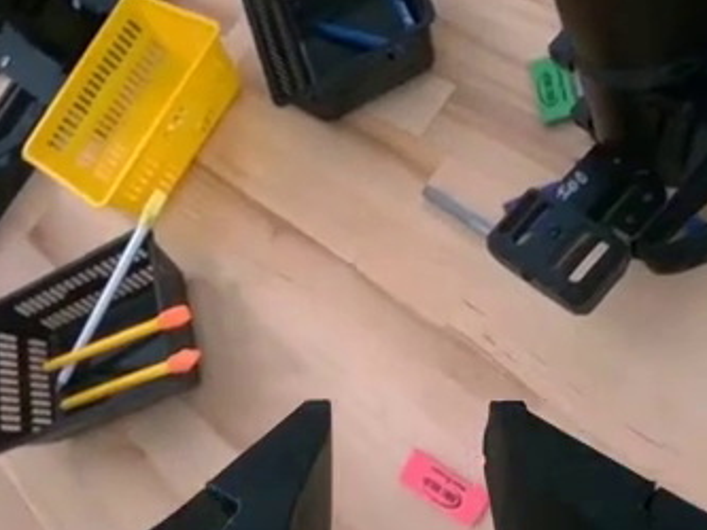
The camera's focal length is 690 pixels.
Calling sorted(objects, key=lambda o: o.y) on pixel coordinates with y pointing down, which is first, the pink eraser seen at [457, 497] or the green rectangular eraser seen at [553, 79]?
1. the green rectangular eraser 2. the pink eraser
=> 1.
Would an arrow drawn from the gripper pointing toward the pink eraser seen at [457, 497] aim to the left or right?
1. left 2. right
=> 2.
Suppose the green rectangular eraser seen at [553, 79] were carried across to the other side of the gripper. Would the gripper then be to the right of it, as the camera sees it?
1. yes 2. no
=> 1.
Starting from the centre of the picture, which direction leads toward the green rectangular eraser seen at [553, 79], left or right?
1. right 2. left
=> 1.
